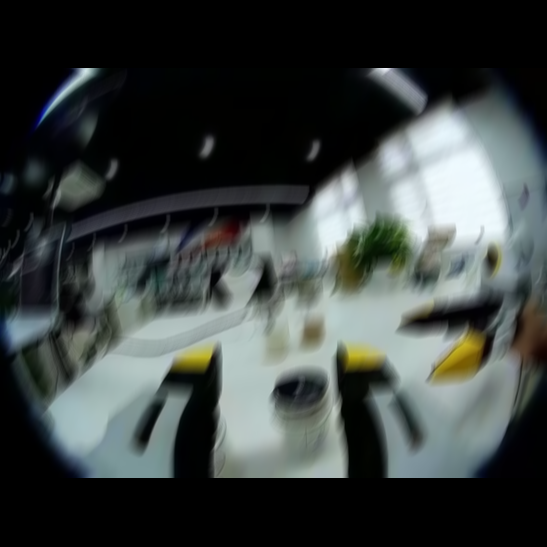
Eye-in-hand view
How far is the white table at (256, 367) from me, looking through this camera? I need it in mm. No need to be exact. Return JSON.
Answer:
{"estimate_mm": 303}
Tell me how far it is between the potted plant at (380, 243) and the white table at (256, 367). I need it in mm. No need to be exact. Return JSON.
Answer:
{"estimate_mm": 762}
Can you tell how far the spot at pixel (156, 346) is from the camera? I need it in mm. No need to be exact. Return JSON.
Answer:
{"estimate_mm": 397}
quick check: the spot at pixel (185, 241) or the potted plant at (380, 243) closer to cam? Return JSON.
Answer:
{"estimate": "potted plant at (380, 243)"}
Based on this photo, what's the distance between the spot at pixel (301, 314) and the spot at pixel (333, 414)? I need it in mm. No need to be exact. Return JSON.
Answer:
{"estimate_mm": 231}
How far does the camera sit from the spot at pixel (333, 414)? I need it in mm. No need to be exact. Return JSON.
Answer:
{"estimate_mm": 156}
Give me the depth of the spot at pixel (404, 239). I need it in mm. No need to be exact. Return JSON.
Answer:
{"estimate_mm": 702}
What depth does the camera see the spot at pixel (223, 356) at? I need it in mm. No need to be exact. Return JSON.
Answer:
{"estimate_mm": 352}
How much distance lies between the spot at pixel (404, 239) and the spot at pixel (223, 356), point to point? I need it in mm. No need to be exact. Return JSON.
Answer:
{"estimate_mm": 873}
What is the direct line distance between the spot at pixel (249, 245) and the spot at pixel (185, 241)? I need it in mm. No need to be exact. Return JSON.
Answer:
{"estimate_mm": 2021}
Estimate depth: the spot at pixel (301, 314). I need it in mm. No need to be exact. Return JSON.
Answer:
{"estimate_mm": 373}
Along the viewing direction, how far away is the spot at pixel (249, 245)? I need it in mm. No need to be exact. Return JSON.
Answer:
{"estimate_mm": 5239}
